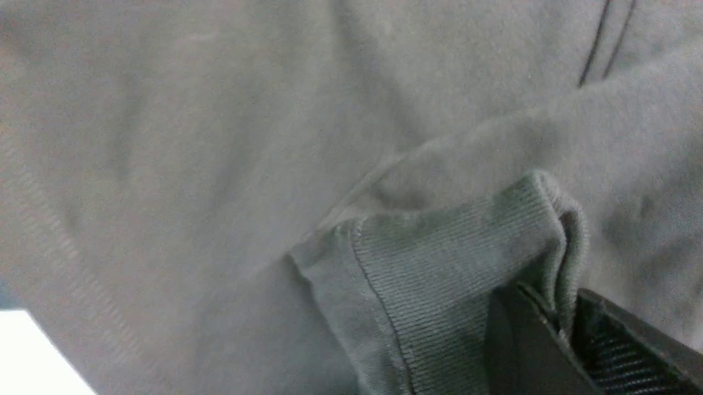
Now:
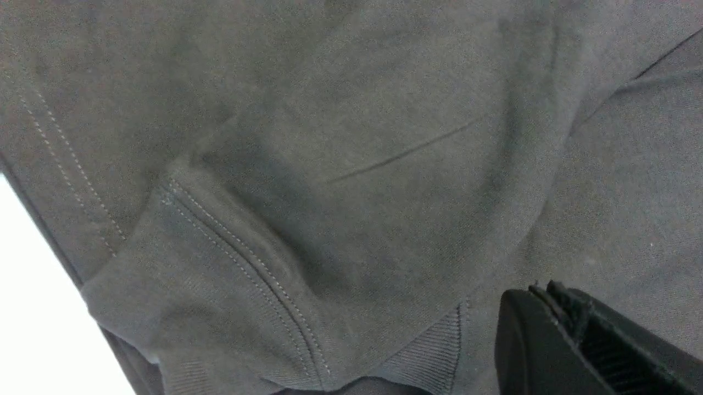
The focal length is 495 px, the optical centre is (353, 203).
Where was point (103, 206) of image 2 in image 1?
[149, 368]
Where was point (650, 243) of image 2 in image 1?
out of view
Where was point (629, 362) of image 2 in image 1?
on the gripper
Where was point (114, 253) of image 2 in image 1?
out of view
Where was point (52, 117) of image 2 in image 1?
[88, 273]
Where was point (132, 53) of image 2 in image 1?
[173, 198]
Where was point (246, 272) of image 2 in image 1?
out of view
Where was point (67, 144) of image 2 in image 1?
[106, 302]
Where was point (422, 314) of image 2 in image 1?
out of view
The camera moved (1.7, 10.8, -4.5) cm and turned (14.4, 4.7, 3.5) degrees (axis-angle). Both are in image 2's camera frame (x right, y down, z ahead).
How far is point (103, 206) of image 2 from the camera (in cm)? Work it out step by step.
Match in image 1: (149, 368)
Lens distortion: small
Corrected for the turn = (149, 368) rotated by (-14.4, -4.7, -3.5) degrees = (84, 550)
Shift in y = 550 − 206 = 344 px
Pixels from centre = 550 − 203 = 347 px
Depth = (focal length × move down − pixels from centre × move ahead) ÷ shift = (495 × 10.8 − 347 × (-4.5)) ÷ 344 = (5346 − (-1561.5)) ÷ 344 = 6907.5 ÷ 344 = 20.1 cm
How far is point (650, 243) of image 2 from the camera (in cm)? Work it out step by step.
Match in image 1: out of view, so can't triangulate
Depth ≈ 19.5 cm
